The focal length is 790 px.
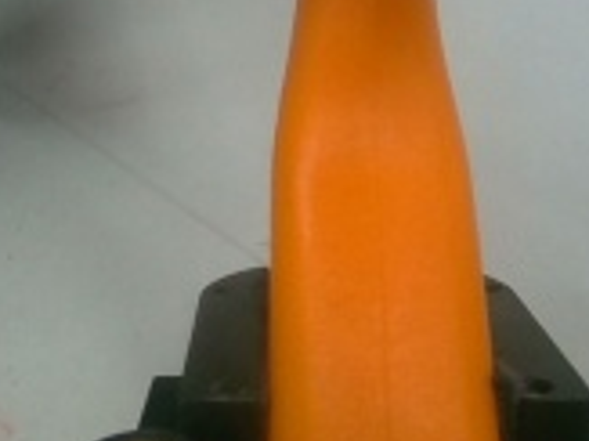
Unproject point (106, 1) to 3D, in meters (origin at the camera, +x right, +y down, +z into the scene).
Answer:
(-0.085, -0.098, 0.362)

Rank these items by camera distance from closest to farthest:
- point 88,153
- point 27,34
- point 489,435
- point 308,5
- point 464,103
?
1. point 489,435
2. point 308,5
3. point 464,103
4. point 88,153
5. point 27,34

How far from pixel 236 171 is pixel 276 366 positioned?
7.37 inches

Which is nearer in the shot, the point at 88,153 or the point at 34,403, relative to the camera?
the point at 34,403

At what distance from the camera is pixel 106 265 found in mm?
252

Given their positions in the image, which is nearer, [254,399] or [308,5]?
[254,399]

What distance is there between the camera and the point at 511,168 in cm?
23.6

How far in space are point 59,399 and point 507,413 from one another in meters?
0.171

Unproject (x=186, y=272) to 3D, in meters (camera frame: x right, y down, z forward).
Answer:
(-0.033, 0.016, 0.240)

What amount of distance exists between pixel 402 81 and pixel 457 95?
17.4 cm

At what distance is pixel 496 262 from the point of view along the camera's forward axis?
21.5 centimetres

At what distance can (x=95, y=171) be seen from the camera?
0.284 metres

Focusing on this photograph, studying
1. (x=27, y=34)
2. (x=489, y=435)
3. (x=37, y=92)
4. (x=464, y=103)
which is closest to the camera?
(x=489, y=435)

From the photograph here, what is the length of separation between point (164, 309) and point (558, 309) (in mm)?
111

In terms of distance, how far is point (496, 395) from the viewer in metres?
0.080

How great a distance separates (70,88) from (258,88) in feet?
0.275

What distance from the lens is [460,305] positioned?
82mm

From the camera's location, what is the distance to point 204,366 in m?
0.082

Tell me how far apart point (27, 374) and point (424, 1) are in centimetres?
17.7

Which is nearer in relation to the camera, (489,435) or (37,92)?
(489,435)

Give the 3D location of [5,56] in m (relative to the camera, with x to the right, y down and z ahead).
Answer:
(-0.128, -0.073, 0.353)

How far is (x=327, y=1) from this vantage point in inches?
3.90

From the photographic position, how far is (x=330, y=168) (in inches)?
3.53
